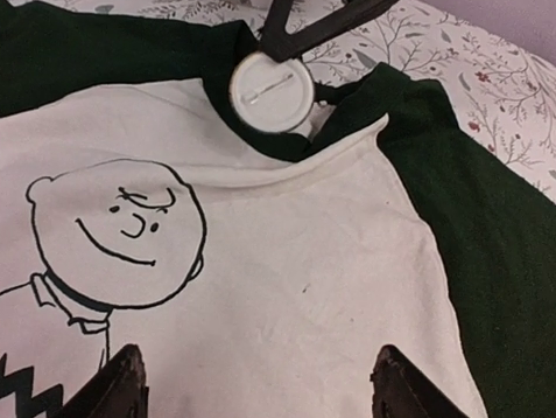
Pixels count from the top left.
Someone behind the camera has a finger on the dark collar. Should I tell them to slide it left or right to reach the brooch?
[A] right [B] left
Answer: B
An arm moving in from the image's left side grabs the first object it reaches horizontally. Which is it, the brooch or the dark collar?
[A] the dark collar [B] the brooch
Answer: B
